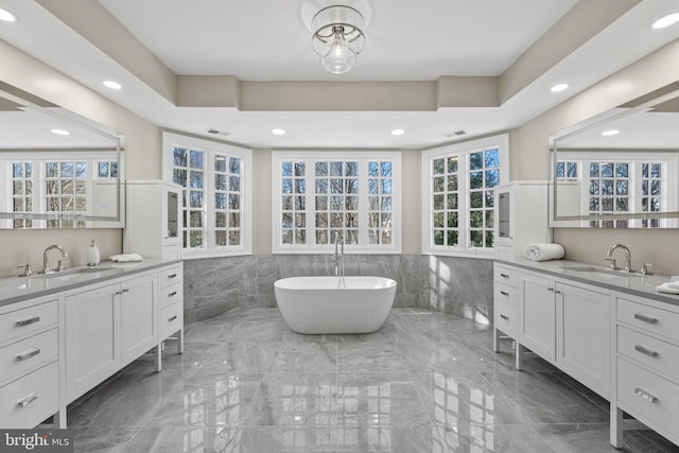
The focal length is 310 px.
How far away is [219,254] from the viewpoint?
173 inches

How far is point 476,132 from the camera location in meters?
4.02

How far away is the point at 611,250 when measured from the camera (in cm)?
234

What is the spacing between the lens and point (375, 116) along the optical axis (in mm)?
3443

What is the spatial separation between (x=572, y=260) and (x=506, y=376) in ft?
4.29

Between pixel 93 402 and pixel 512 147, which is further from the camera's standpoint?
pixel 512 147

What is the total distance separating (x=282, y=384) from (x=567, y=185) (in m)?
3.10

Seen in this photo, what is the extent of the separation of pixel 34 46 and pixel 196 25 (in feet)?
3.49

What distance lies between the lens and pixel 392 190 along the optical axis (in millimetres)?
4906

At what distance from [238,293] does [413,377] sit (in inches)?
115

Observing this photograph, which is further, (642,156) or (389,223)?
(389,223)

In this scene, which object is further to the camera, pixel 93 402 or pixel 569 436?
pixel 93 402

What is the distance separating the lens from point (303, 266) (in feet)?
15.8

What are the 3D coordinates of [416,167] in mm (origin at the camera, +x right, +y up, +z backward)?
(1197, 924, -4879)

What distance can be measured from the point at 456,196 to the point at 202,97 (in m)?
3.48

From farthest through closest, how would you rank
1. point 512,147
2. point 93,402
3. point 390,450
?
point 512,147 → point 93,402 → point 390,450

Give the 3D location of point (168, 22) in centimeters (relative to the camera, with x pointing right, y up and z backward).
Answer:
(-131, 155, -239)

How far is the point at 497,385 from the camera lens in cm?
245

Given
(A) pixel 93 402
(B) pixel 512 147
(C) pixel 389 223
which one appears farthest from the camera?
(C) pixel 389 223

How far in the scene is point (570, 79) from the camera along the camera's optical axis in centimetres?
264

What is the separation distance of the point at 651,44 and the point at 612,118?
0.52m

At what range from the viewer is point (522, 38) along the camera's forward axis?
2590mm

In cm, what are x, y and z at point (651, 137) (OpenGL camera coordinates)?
(224, 64, -225)
